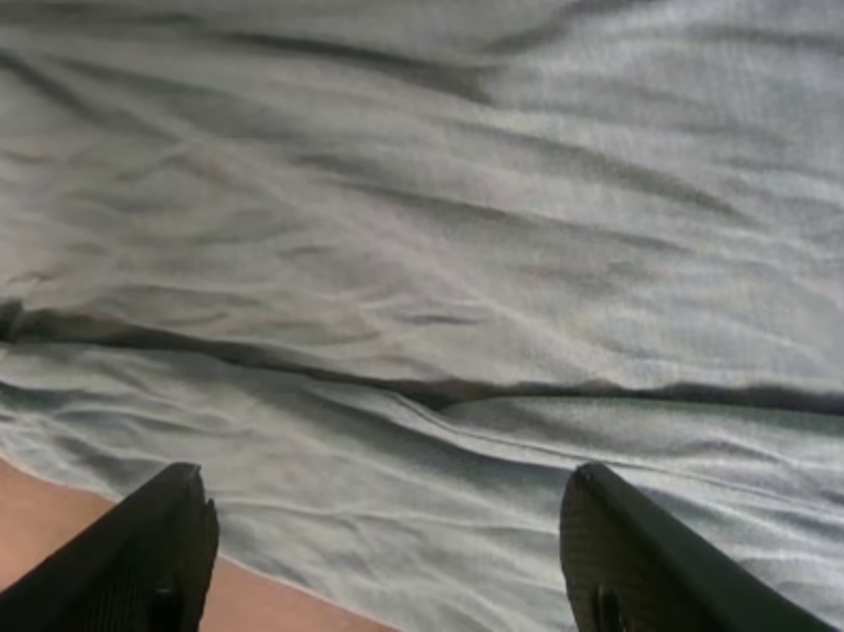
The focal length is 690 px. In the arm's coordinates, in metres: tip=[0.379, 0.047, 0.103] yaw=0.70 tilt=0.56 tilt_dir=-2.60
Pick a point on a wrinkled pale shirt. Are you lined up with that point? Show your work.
Wrinkled pale shirt: at (452, 187)
Where the gripper would land: (603, 260)
Error right in the picture ≈ -0.045 m
Error up in the picture ≈ 0.013 m
Picture right, in the arm's axes = (cos(yaw), sin(yaw)) = (cos(0.70), sin(0.70)) = (0.765, 0.644)
Picture up, in the arm's axes = (-sin(yaw), cos(yaw)) = (-0.644, 0.765)
Move = error right × picture right + error up × picture up = -0.045 × (0.765, 0.644) + 0.013 × (-0.644, 0.765) = (-0.043, -0.019) m
Goal = tip + move = (0.379, 0.047) + (-0.043, -0.019) = (0.336, 0.028) m
Length of the move = √((-0.043)² + (-0.019)²) = 0.047 m
Lined up (within 0.02 m)? 0.047 ≥ 0.02, so no
